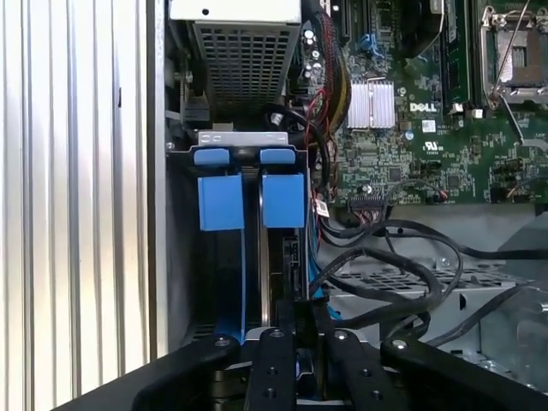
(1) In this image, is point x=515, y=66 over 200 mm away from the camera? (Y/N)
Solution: Y
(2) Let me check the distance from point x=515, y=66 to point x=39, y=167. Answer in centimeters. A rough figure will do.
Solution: about 46 cm
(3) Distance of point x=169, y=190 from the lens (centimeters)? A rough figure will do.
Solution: about 16 cm
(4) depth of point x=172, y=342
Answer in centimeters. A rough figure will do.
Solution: about 16 cm
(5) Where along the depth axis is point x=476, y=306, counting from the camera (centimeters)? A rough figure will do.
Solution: about 23 cm
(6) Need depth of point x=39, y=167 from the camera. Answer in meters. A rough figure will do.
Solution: about 0.30 m
